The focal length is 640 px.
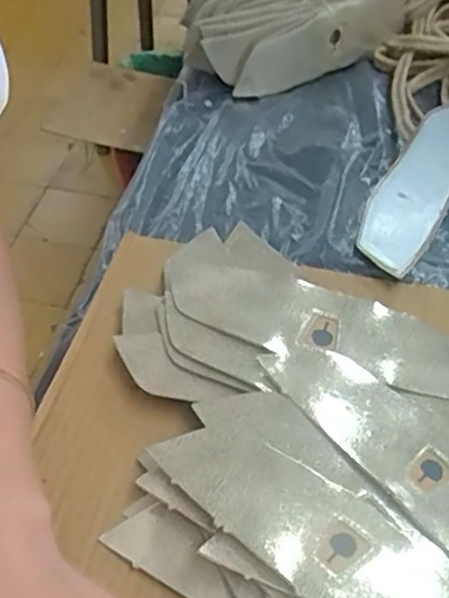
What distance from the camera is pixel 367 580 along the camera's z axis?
9.81 inches

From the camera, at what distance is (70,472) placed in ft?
1.03

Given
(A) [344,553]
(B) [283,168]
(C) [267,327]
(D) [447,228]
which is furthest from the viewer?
(B) [283,168]

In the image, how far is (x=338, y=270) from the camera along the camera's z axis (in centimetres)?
41.8

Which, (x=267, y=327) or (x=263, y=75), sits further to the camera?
(x=263, y=75)

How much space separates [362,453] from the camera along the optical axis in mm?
297

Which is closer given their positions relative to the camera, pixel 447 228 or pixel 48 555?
pixel 48 555

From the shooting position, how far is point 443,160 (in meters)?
0.47

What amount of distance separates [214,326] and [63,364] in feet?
0.30

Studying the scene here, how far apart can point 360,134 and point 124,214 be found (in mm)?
196

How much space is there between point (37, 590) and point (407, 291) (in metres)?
0.28

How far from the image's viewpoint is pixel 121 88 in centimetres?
130.2

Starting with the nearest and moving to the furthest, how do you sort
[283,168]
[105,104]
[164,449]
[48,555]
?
1. [48,555]
2. [164,449]
3. [283,168]
4. [105,104]

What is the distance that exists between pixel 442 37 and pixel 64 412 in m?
0.43

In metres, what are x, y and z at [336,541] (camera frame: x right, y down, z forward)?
(0.049, 0.105, 0.262)

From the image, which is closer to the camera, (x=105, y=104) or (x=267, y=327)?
(x=267, y=327)

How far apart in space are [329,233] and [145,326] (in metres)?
0.15

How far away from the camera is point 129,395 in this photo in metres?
0.35

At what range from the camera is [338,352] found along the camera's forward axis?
0.34 metres

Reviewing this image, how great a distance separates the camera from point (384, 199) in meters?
0.47

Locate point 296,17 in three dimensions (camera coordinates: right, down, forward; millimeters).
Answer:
(56, -213, 542)

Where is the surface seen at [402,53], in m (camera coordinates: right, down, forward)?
(0.146, -0.196, 0.564)

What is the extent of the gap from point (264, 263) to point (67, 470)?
167 millimetres
